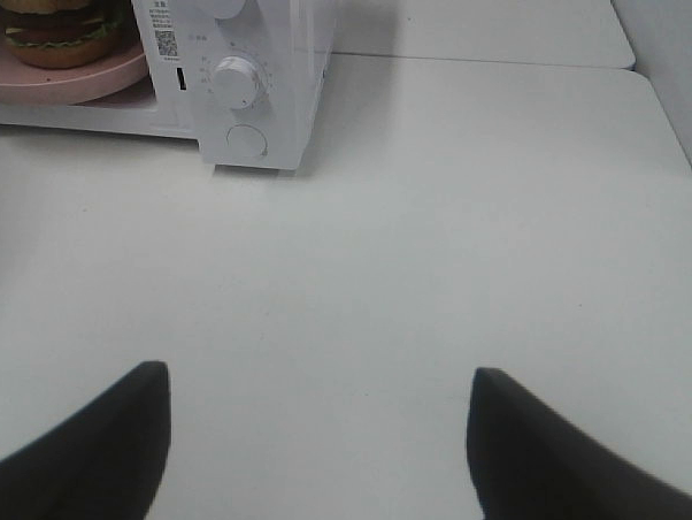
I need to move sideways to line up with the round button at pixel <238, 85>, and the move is 0.058 metres left.
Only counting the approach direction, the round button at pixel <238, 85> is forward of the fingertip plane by 0.352 metres.
